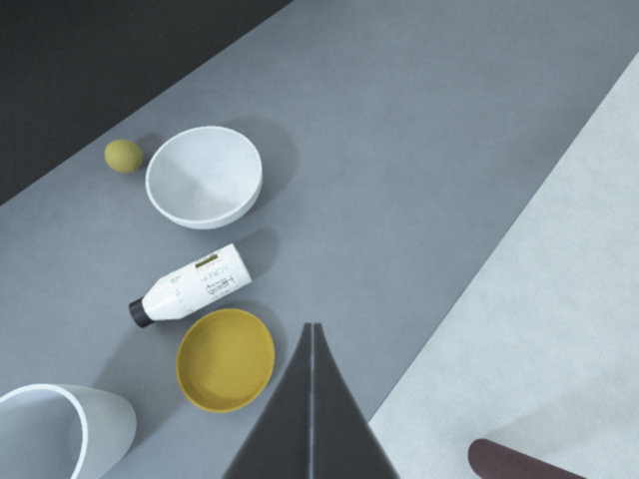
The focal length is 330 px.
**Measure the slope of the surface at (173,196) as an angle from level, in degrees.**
about 45°

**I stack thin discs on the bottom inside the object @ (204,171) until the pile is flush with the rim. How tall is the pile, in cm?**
about 5.1cm

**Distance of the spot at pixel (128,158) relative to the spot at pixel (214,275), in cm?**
about 20.4cm

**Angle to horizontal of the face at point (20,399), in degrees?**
about 87°

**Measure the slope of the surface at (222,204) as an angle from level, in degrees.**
about 0°

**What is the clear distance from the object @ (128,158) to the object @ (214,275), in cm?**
about 16.2cm

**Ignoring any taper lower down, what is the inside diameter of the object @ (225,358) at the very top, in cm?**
about 9.7cm

